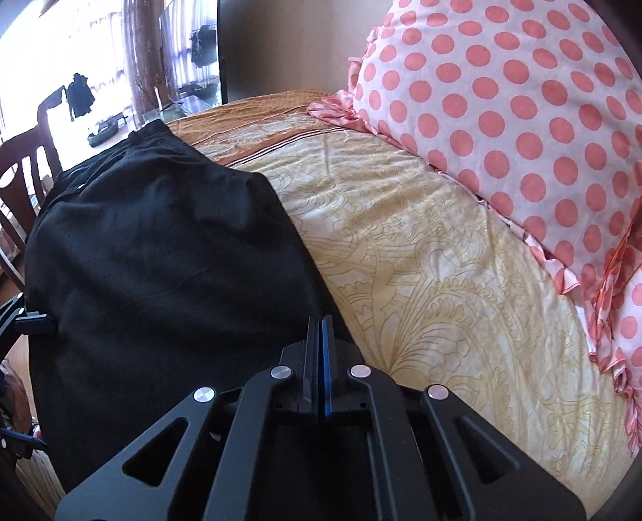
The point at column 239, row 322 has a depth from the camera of 0.12 m.
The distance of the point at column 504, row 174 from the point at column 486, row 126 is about 0.05 m.
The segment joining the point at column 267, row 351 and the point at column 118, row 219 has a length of 0.18 m.
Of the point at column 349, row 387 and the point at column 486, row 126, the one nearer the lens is the point at column 349, row 387.
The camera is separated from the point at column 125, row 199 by 0.18 m.
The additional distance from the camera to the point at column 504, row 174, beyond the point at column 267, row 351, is 0.07 m.
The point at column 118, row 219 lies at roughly 0.16 m from the camera.
